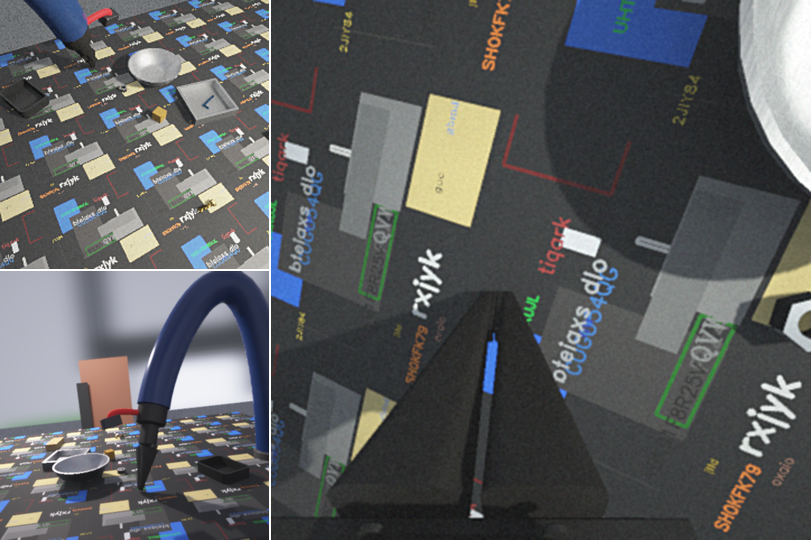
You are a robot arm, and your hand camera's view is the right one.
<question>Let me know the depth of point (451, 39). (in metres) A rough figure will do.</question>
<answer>0.14 m</answer>
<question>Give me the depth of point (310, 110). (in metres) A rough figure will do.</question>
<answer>0.15 m</answer>
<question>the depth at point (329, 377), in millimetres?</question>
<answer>173 mm</answer>
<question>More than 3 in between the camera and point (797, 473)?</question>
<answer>yes</answer>
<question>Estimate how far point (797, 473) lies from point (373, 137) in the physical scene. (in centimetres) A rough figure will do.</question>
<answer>26 cm</answer>
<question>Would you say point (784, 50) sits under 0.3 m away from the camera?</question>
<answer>yes</answer>
